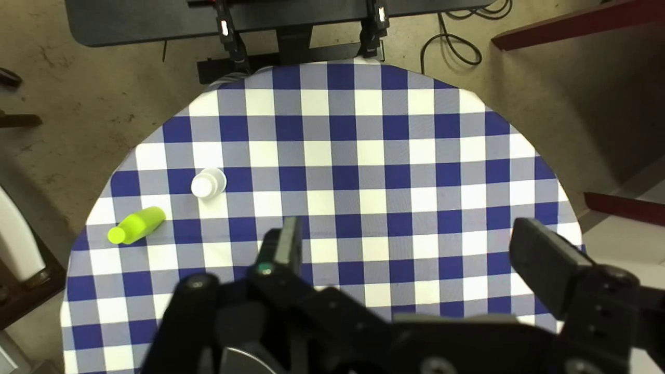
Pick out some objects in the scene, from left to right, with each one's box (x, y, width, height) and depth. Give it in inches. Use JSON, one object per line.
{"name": "checkered tablecloth", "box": [61, 59, 520, 315], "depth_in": 25.2}
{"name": "lime green bottle", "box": [108, 206, 57, 39], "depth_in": 20.2}
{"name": "white bottle", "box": [191, 168, 36, 31], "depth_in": 21.2}

